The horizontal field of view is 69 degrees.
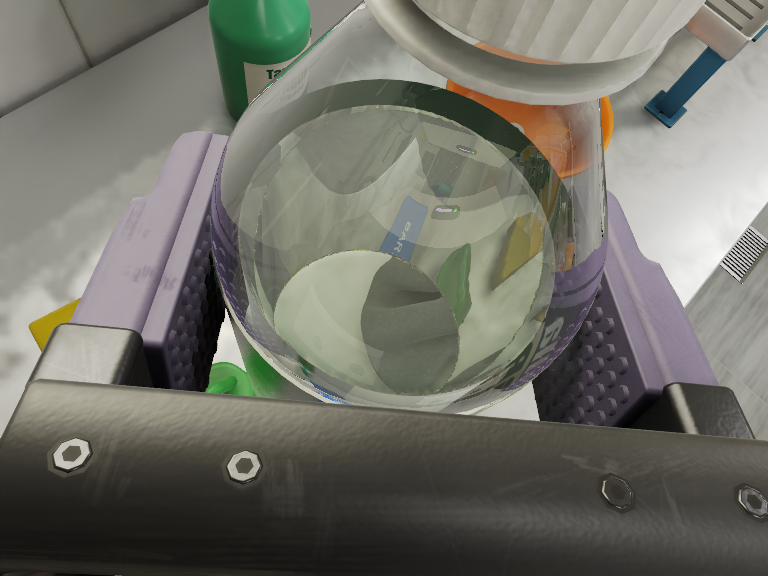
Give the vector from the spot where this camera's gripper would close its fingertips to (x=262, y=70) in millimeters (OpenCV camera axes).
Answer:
(-108, -175, 359)

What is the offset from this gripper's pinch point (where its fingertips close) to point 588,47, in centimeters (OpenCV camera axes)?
(1.4, -0.5, -8.6)

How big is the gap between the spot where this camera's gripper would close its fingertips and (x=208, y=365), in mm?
51

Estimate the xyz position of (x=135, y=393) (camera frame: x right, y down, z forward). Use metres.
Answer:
(-0.029, 0.012, 0.065)

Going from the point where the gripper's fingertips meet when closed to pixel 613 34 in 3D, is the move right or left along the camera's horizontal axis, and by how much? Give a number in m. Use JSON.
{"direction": "right", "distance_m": 0.016}

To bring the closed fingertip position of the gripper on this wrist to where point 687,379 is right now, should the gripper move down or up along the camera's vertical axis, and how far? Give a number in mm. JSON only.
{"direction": "down", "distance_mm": 29}

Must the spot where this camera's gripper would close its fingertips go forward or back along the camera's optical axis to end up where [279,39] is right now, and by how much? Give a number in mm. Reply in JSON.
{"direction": "forward", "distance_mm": 336}

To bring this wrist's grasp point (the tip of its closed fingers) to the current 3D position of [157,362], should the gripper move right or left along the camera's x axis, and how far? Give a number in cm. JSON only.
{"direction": "left", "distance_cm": 3.4}

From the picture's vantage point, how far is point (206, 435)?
63mm

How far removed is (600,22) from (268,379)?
0.086 metres

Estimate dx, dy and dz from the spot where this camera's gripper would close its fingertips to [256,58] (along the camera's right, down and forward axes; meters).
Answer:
(-0.110, -0.181, 0.346)

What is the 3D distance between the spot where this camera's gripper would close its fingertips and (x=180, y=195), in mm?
50

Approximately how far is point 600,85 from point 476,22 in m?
0.014

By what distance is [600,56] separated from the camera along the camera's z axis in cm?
4.6

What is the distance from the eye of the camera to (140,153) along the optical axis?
21.48 inches

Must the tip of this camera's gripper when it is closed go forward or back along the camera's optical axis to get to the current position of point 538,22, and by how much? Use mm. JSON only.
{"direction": "back", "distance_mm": 88}

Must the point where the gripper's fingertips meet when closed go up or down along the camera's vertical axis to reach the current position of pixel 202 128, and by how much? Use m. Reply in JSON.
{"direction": "up", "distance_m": 0.146}

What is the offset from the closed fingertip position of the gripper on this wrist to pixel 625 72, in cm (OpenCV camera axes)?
(2.0, -0.5, -7.9)

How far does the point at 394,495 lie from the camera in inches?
2.43
